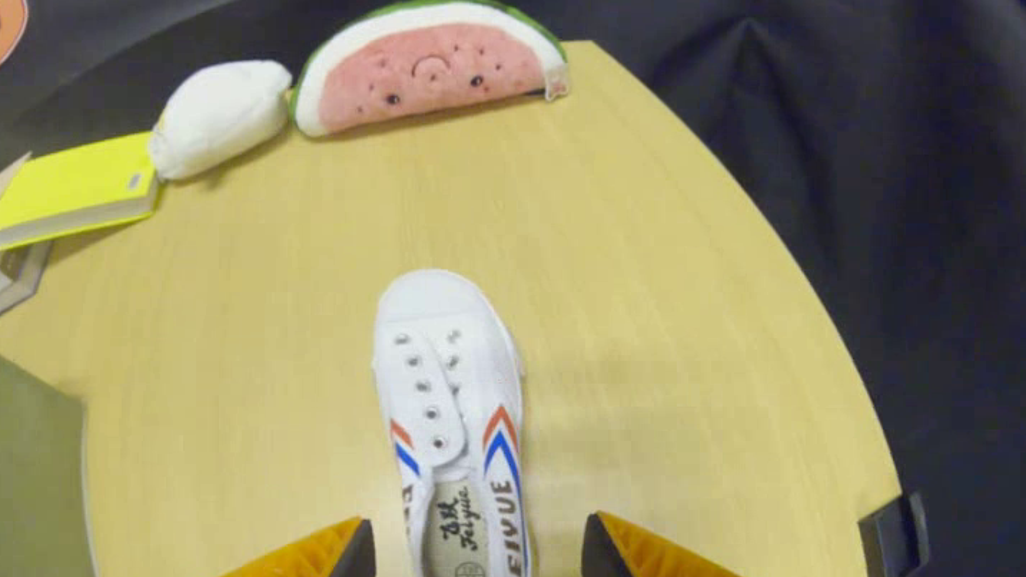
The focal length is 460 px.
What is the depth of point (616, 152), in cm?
38.8
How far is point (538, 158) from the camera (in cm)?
39.7
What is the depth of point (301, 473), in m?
0.271
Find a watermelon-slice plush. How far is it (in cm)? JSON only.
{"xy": [442, 52], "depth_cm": 37.2}
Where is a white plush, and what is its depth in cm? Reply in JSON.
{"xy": [225, 109], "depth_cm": 38.2}
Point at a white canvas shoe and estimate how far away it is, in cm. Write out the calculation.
Location: (448, 364)
Edges: (398, 465), (518, 440)
Span in the image = sqrt((518 - 398)^2 + (465 - 440)^2) = 123 px
True span: about 6.3 cm
Distance from the camera = focal length * true span / span in the image = 460 * 6.3 / 123 = 23.6 cm
